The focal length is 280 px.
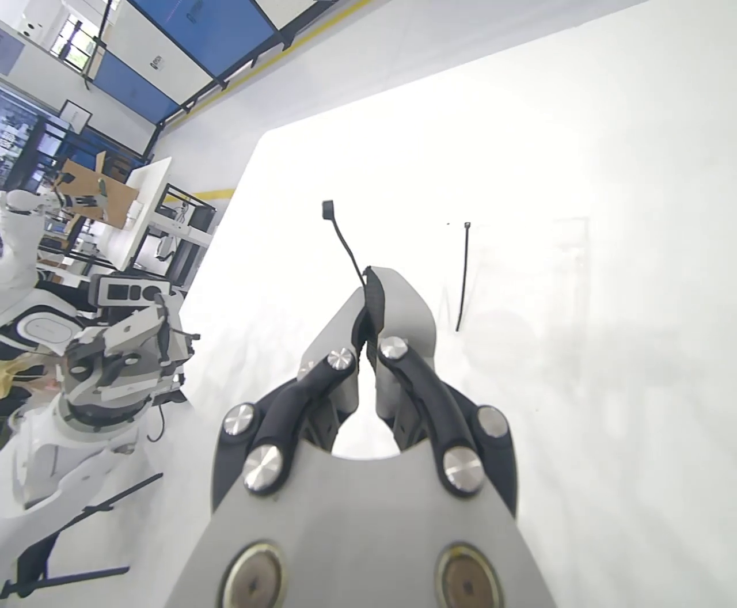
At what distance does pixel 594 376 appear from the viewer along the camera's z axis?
0.180 meters

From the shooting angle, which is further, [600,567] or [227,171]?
[227,171]

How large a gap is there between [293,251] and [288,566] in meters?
0.397

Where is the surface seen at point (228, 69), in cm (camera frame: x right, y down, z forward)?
(-157.6, -239.1, 276.5)

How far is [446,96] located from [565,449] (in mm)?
379

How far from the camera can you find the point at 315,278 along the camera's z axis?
362 millimetres

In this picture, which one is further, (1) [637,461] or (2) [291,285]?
(2) [291,285]

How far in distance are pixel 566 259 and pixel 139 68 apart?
4813mm

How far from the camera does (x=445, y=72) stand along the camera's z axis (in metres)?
0.332

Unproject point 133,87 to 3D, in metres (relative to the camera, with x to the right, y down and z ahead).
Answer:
(-3.072, -2.589, 3.242)

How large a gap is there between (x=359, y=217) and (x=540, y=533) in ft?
1.111

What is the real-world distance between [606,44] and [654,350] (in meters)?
0.267

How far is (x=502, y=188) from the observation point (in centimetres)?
25.2

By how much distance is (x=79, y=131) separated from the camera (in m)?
3.136

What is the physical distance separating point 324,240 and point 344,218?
4.3 cm

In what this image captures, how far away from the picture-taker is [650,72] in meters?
0.207

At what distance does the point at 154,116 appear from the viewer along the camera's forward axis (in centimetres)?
362.9

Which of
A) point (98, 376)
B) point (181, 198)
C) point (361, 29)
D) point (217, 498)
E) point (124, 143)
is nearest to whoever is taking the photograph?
point (217, 498)

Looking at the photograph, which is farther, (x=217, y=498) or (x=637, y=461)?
(x=637, y=461)

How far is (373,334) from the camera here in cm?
11.0

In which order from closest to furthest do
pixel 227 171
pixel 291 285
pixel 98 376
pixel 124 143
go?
pixel 98 376 → pixel 291 285 → pixel 227 171 → pixel 124 143

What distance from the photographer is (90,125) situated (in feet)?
10.746

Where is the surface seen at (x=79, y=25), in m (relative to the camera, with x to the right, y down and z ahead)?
(-3.656, -3.270, 3.075)
